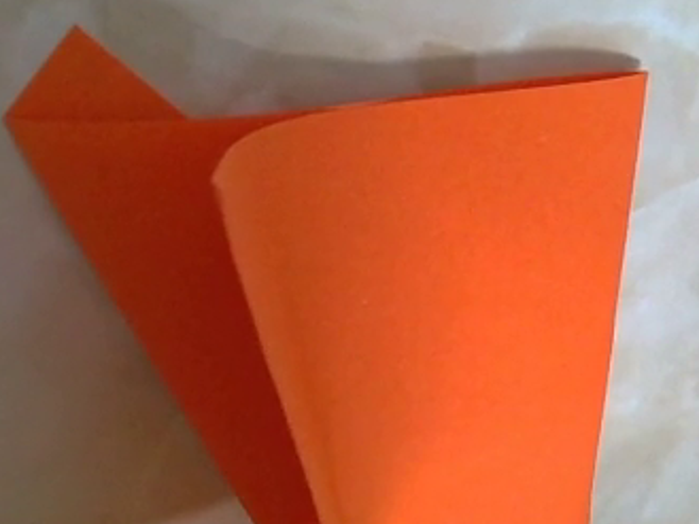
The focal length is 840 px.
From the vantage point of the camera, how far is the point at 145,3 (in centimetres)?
7.6

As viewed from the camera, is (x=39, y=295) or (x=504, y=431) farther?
(x=504, y=431)

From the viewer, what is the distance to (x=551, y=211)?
11.3 centimetres

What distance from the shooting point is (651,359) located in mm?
146

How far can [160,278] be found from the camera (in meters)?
0.086

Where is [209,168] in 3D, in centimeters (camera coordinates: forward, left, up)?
(8.3, 1.4, 0.9)

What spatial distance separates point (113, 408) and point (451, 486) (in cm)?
5.6

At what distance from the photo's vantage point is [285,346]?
0.098m

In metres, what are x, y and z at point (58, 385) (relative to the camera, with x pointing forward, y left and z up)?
(0.086, 0.030, -0.013)

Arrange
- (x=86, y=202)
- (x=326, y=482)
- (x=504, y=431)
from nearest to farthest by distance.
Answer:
(x=86, y=202)
(x=326, y=482)
(x=504, y=431)

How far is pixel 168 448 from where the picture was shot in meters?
0.097

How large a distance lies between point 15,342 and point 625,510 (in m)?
0.125

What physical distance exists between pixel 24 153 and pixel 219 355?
3.1 cm

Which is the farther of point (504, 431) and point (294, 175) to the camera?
point (504, 431)

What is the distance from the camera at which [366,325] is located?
0.103m

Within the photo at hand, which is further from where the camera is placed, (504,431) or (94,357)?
(504,431)

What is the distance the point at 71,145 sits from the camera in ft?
0.251

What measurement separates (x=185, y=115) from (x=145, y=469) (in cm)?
4.2

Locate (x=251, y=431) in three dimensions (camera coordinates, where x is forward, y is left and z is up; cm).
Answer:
(9.9, 1.2, -2.0)

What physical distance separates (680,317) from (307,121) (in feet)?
0.287

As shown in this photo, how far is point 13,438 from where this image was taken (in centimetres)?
8.5

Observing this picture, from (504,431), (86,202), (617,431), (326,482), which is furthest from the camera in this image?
(617,431)
